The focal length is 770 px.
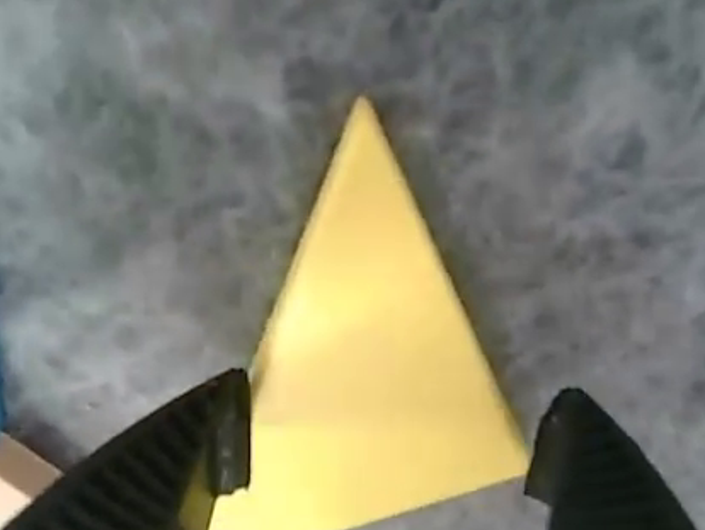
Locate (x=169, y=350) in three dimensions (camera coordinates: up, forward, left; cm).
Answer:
(-1.5, 13.4, 3.2)

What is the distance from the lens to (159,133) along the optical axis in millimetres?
113

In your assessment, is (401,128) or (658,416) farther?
(658,416)

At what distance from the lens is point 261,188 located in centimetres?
11.8

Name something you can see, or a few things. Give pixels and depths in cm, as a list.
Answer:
- yellow triangle (363, 316): 12.6 cm

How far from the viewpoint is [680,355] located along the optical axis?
0.450 ft

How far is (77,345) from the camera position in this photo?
13.3 cm

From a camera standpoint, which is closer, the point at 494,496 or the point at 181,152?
the point at 181,152

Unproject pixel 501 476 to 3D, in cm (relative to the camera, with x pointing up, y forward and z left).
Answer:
(-3.9, 14.5, -2.7)

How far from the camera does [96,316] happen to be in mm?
130

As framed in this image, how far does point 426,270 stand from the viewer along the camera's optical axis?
12.2cm

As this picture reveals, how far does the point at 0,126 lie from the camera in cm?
11.1

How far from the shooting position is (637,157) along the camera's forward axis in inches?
4.62

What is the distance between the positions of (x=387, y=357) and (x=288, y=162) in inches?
1.48

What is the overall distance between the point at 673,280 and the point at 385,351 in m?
0.047

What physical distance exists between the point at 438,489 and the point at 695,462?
47 mm

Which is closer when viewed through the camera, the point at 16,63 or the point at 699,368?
the point at 16,63
